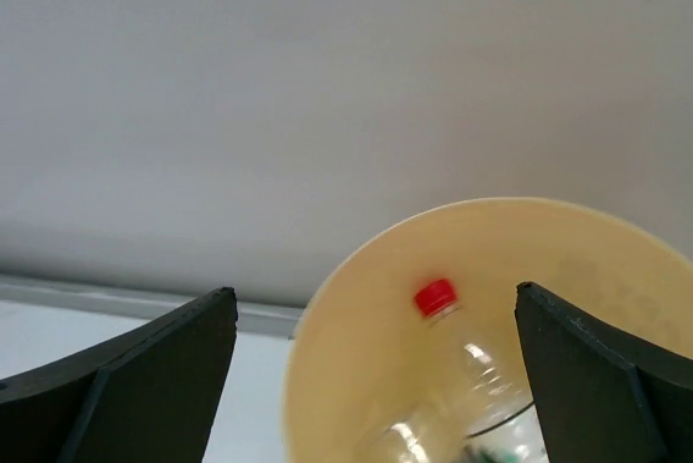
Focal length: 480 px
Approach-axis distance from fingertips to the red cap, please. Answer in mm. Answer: 103 millimeters
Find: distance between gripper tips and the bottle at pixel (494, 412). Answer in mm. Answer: 246 millimeters
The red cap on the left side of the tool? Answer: nope
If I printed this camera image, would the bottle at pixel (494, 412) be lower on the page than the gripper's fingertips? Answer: yep
